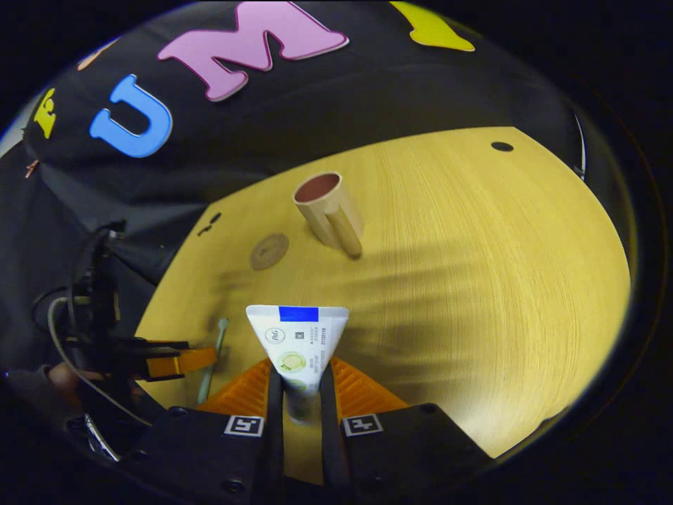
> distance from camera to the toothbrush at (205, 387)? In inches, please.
8.9 inches
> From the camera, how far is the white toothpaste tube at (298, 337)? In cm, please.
10.1 centimeters
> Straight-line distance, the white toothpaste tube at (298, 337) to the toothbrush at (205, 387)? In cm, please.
26.9 centimeters
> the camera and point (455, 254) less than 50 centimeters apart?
yes
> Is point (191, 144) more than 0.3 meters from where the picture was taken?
yes
